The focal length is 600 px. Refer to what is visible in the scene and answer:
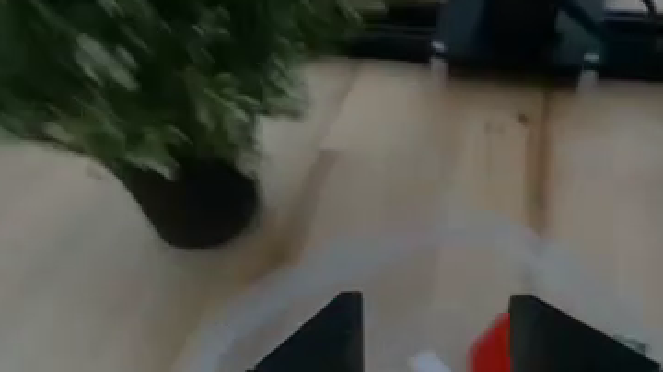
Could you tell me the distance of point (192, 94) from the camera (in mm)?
227

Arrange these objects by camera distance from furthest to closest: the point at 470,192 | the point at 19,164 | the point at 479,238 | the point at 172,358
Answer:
the point at 19,164 > the point at 470,192 > the point at 479,238 > the point at 172,358

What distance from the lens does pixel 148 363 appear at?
28.6 centimetres

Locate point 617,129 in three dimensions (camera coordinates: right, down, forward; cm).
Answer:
(19.0, -3.7, 38.3)

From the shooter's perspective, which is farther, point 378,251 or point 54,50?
point 378,251

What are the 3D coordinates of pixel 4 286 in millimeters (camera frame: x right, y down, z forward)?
(-177, 55, 336)

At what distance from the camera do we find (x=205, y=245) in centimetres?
33.9

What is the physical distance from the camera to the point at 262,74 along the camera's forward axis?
0.24 m

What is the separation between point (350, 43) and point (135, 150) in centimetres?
29.1

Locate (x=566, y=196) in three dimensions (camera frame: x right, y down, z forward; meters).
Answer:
(0.138, 0.006, 0.341)

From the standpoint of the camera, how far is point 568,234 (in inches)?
12.51

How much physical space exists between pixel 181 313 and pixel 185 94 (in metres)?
0.13

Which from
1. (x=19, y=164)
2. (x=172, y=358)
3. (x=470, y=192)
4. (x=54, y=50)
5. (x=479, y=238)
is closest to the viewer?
(x=54, y=50)

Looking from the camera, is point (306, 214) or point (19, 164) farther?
point (19, 164)

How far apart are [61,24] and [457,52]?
0.29 metres

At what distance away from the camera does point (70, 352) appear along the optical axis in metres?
0.30

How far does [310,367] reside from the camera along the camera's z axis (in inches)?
2.93

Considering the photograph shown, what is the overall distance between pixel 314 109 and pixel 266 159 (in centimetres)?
6.1

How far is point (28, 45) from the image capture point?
8.67 inches

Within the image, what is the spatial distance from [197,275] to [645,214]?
0.25m

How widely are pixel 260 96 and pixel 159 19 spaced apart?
44 millimetres

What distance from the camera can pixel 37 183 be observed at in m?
0.40
